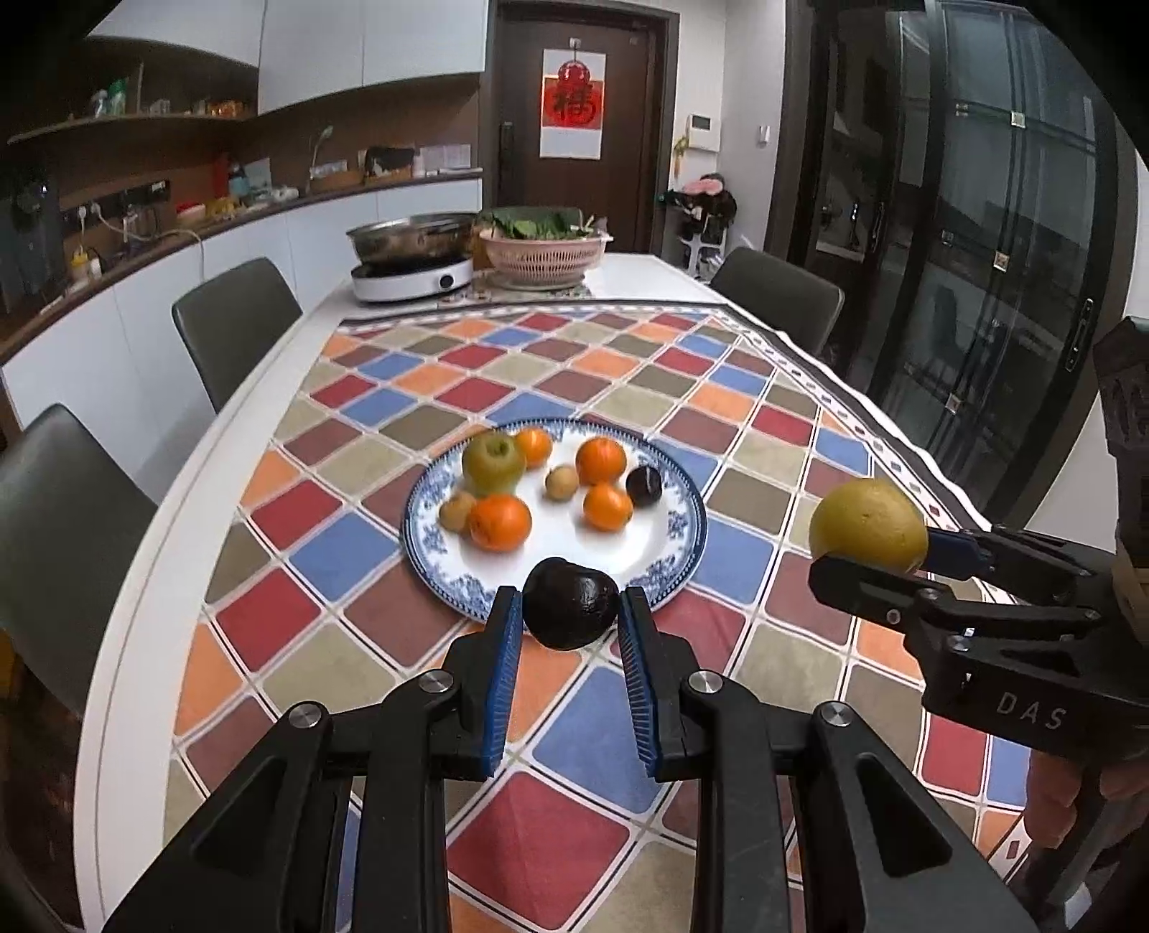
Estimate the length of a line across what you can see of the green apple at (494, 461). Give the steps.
Physical size ≈ 4.6 cm
Endpoints: (462, 467), (524, 457)
Apparent size = √((524 − 462)² + (467 − 457)²) = 63 px
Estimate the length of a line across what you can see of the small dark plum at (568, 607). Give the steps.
Physical size ≈ 2.4 cm
Endpoints: (554, 649), (582, 566)
Apparent size = √((582 − 554)² + (649 − 566)²) = 88 px
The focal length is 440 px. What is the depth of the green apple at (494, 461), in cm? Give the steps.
Depth = focal length × physical size ÷ apparent size = 440 × 4.6 ÷ 63 = 32.1 cm
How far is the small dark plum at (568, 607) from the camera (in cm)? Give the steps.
Depth = focal length × physical size ÷ apparent size = 440 × 2.4 ÷ 88 = 12.0 cm
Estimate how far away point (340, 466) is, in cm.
35.9
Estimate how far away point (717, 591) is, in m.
0.275
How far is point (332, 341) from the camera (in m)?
0.587
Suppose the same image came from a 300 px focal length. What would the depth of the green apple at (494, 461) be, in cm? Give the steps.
Depth = focal length × physical size ÷ apparent size = 300 × 4.6 ÷ 63 = 21.9 cm
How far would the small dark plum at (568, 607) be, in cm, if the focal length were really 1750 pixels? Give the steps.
Depth = focal length × physical size ÷ apparent size = 1750 × 2.4 ÷ 88 = 47.7 cm
